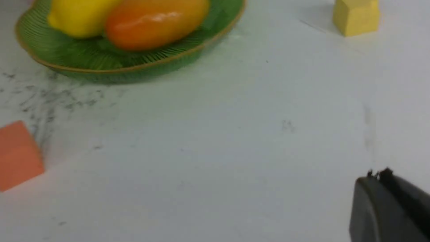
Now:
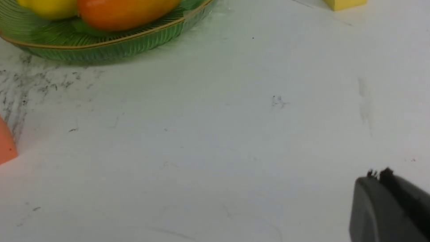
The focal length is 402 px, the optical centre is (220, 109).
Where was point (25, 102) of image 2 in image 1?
[51, 118]
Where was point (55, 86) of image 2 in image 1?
[80, 103]
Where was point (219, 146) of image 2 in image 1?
[232, 171]
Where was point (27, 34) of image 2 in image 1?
[54, 51]
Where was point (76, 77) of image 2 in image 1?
[100, 95]
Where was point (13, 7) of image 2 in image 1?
[41, 24]
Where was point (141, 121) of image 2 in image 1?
[160, 142]
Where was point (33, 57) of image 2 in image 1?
[59, 74]
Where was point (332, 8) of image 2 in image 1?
[343, 34]
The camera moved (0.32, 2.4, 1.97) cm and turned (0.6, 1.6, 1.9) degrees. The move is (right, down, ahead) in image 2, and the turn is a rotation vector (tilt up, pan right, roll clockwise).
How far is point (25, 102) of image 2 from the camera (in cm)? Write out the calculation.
Match in image 1: (51, 118)
Lens distortion: small
Without the rotation = (51, 118) rotated by (-0.6, -1.6, -1.9) degrees = (38, 128)
Parallax in y = 128 - 102 = 26 px
Pixels from centre = 128 - 109 = 19 px
Depth = (focal length · move down - pixels from centre · move ahead) / parallax = (402 · 2.4 - 19 · 1.97) / 26 = (964.8 - 37.43) / 26 = 927.37 / 26 = 35.7 cm
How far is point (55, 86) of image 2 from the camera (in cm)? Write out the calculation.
Match in image 1: (80, 103)
Lens distortion: small
Without the rotation = (80, 103) rotated by (-0.6, -1.6, -1.9) degrees = (67, 112)
Parallax in y = 112 - 86 = 26 px
Pixels from centre = 112 - 109 = 3 px
Depth = (focal length · move down - pixels from centre · move ahead) / parallax = (402 · 2.4 - 3 · 1.97) / 26 = (964.8 - 5.91) / 26 = 958.89 / 26 = 36.9 cm
